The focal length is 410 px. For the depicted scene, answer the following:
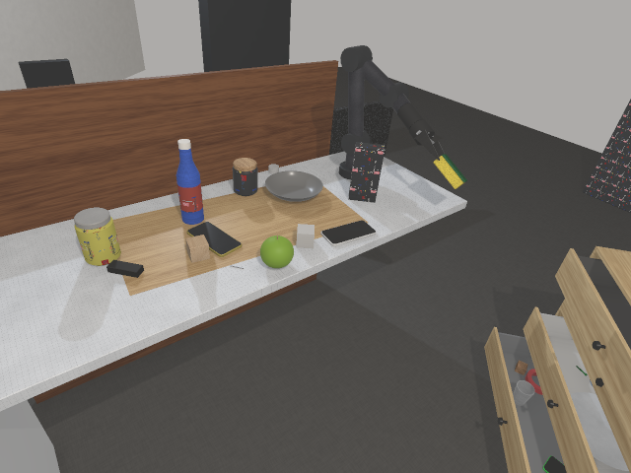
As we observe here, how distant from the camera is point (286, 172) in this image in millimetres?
1349

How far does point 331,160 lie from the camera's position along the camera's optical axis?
1536 millimetres

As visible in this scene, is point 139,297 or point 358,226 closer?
point 139,297

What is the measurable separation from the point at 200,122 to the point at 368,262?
1.416 metres

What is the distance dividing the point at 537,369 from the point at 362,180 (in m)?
0.998

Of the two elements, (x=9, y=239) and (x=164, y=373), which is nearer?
(x=9, y=239)

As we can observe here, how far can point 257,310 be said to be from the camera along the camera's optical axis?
2.104 metres

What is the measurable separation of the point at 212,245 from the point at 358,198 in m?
0.497

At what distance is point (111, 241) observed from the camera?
939 mm

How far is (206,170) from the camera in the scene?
1.541 metres

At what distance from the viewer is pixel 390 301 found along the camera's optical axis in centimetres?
223.9

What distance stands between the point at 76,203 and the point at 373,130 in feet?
5.939

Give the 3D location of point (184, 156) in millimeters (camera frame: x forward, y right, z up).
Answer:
(1019, -329, 202)

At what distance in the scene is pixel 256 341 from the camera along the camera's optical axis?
1.942 m

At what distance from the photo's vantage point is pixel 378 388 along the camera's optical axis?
5.842ft

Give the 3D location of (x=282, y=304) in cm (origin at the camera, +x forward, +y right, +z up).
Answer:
(215.8, -17.6, -36.0)

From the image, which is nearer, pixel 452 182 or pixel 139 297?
pixel 139 297
